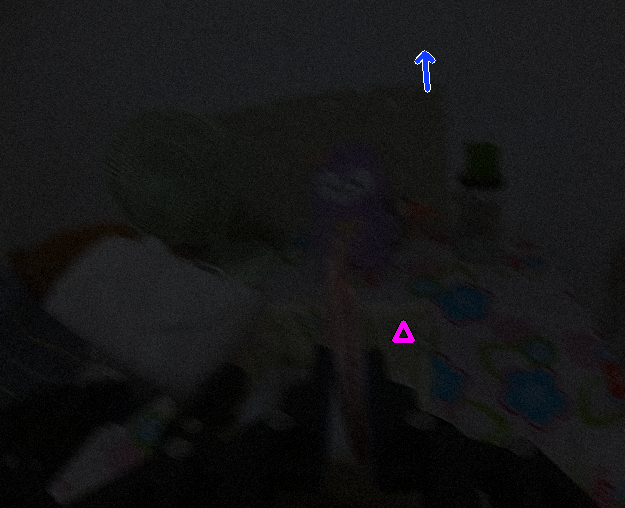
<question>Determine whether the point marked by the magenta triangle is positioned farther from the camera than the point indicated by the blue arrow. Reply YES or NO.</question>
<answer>NO</answer>
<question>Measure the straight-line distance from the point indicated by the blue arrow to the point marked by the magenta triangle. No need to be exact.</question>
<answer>about 47 cm</answer>
